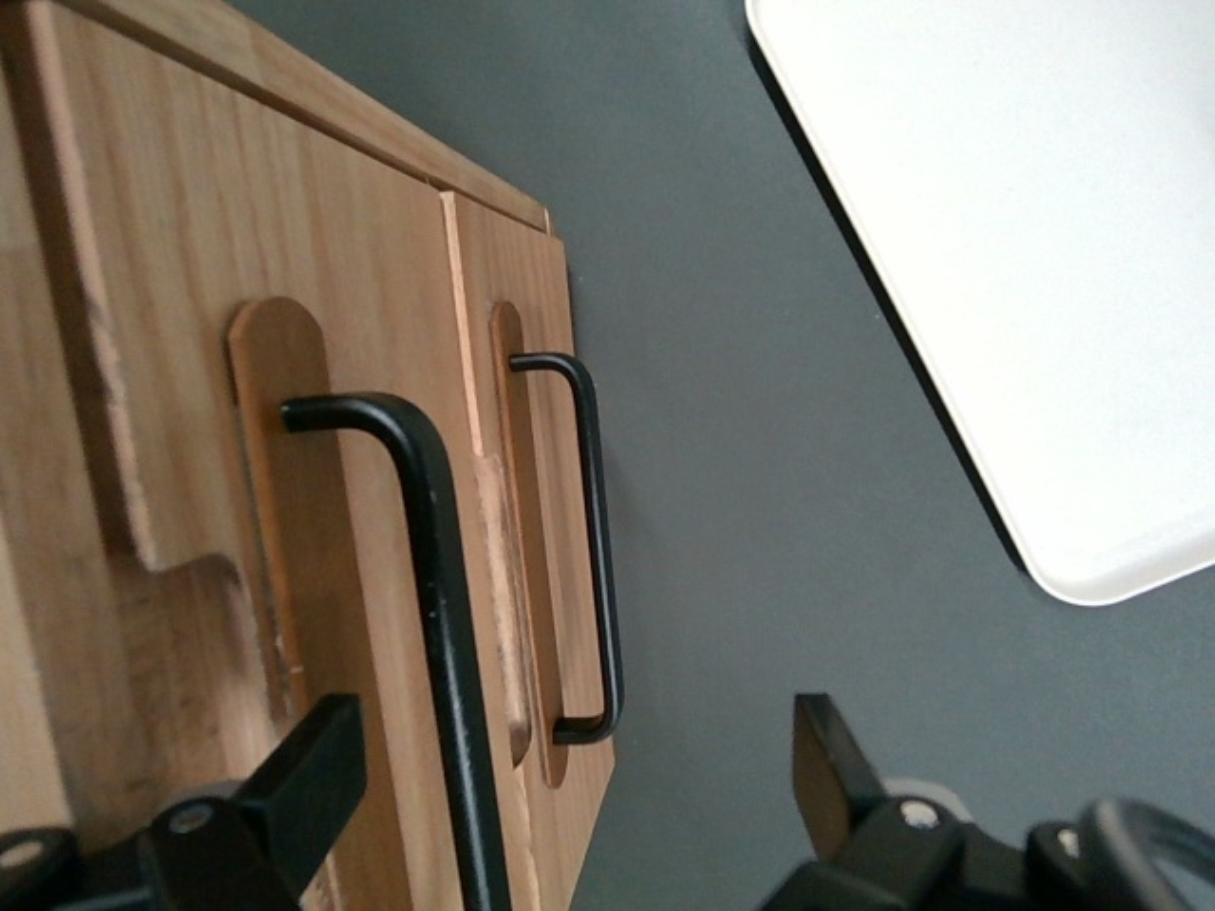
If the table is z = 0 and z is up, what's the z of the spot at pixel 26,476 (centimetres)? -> 33
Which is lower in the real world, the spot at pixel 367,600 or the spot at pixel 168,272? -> spot at pixel 367,600
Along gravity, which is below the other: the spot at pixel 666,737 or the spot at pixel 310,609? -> spot at pixel 666,737
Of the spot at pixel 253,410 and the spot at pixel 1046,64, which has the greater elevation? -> spot at pixel 253,410
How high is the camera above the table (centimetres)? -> 41
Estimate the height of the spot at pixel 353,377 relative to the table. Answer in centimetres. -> 24
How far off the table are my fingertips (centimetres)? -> 28
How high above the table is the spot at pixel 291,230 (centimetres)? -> 25
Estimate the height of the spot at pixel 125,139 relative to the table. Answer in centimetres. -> 30
